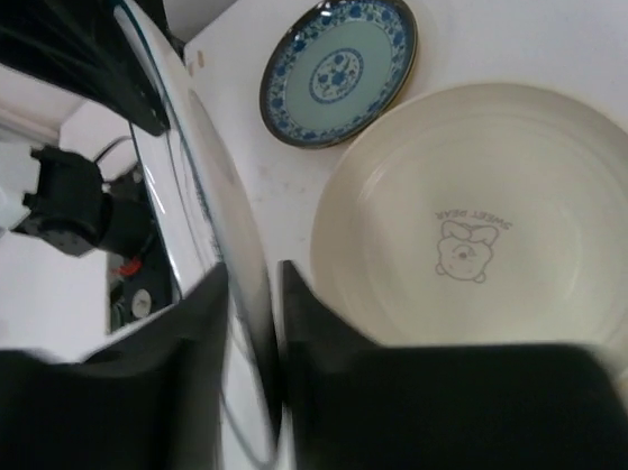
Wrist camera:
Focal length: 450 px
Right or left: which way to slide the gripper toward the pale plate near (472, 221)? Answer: right
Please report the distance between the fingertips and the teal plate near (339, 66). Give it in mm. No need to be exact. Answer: 284
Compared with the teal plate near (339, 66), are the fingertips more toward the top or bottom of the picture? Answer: bottom
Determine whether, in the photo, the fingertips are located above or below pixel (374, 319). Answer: above
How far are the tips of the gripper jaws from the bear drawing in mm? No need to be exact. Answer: 175
